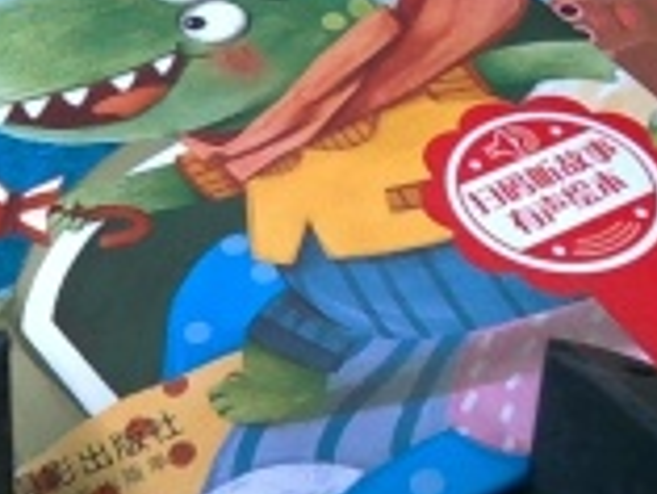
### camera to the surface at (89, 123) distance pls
About 14.1 centimetres.

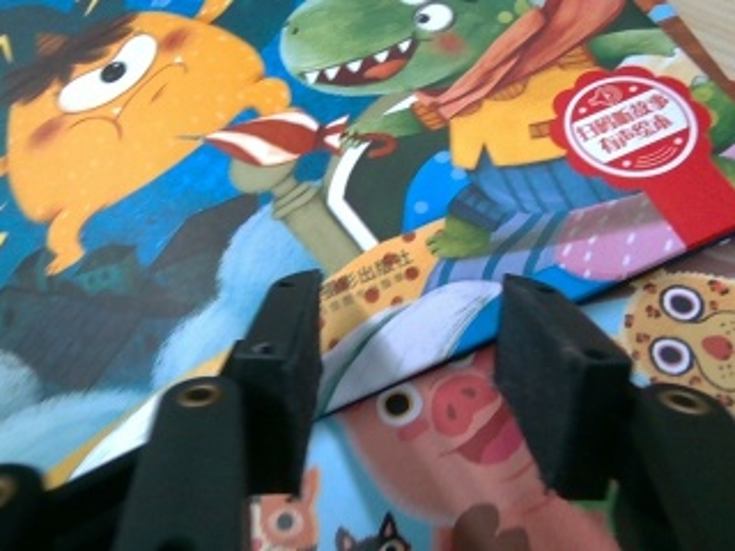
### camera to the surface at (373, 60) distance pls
About 18.6 centimetres.

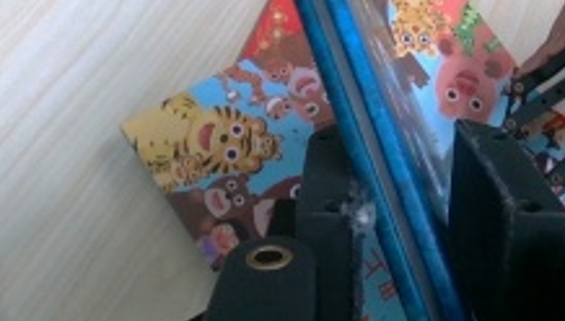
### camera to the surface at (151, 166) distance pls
About 32.9 centimetres.

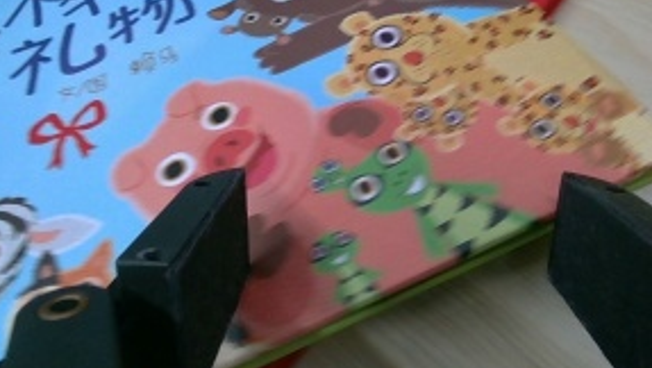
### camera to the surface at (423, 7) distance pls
About 14.3 centimetres.

